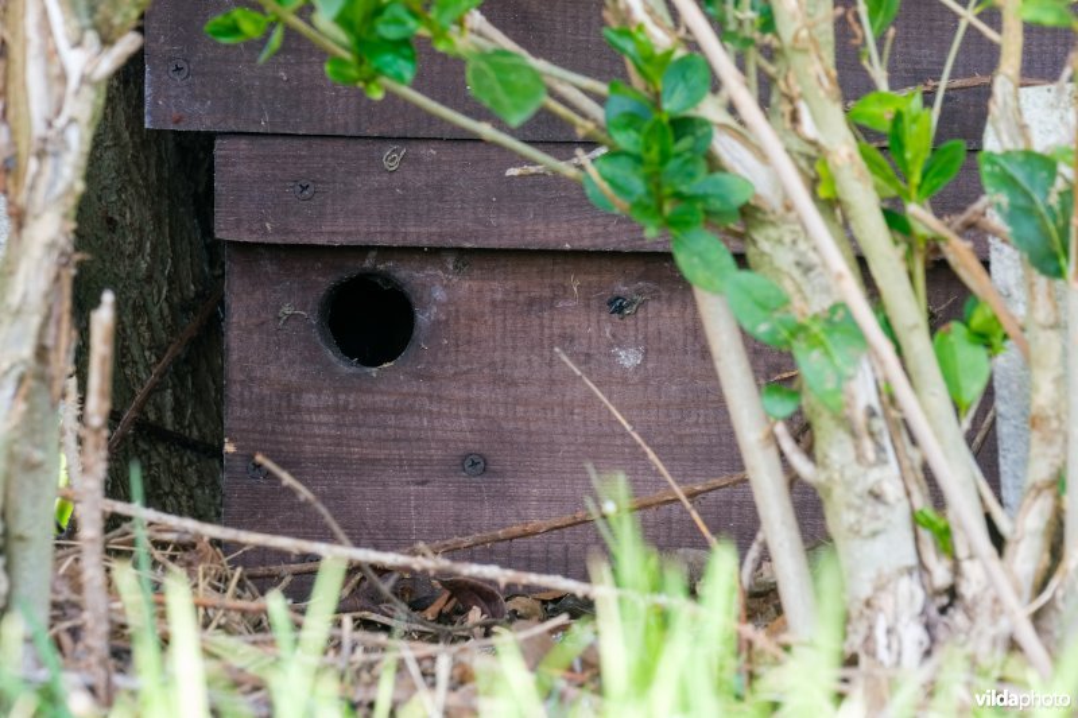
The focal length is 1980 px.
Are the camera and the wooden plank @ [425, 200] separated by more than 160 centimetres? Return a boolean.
false
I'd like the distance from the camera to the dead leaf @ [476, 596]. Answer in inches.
27 inches
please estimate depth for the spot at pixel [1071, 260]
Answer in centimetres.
49 centimetres
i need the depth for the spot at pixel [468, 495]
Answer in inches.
29 inches
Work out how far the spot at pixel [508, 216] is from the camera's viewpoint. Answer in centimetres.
72 centimetres
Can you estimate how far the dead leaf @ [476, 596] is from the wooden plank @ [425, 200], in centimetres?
15 centimetres
